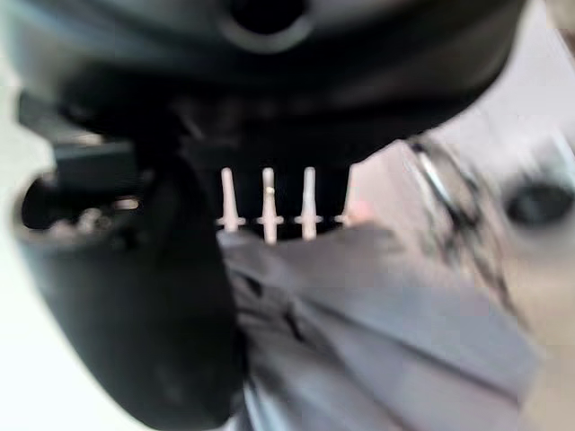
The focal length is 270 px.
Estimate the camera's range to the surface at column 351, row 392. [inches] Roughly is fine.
About 5 inches from the camera.
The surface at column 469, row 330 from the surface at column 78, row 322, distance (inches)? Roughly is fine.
Looks like 6 inches.
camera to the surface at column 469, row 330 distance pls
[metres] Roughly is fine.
It's roughly 0.12 metres from the lens.
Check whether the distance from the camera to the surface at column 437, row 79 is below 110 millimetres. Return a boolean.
true
